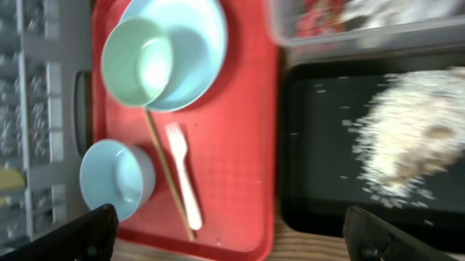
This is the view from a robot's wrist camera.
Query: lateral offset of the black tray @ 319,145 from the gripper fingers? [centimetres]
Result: For the black tray @ 319,145: 10.7cm right.
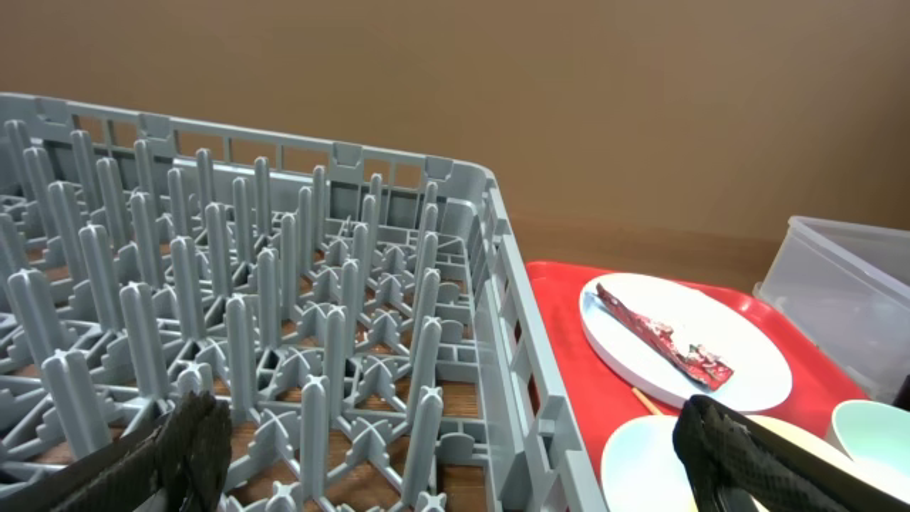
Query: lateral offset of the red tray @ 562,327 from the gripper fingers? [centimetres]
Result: For the red tray @ 562,327: 9.8cm right.
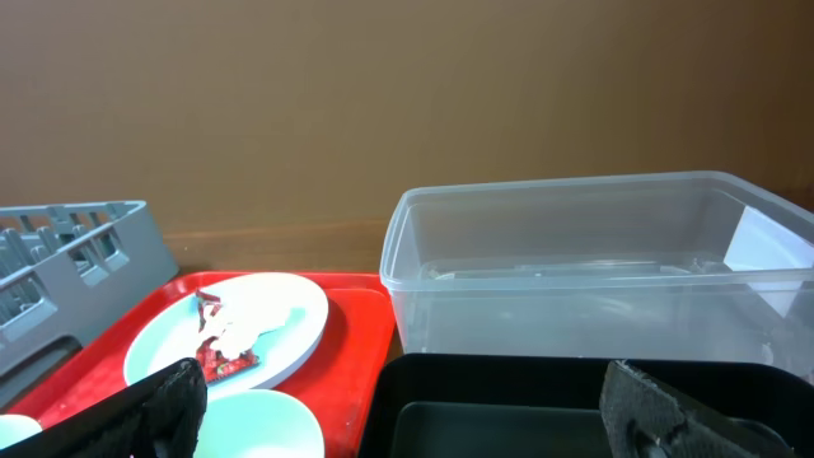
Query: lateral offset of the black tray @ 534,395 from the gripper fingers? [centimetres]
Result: For the black tray @ 534,395: 9.4cm right.
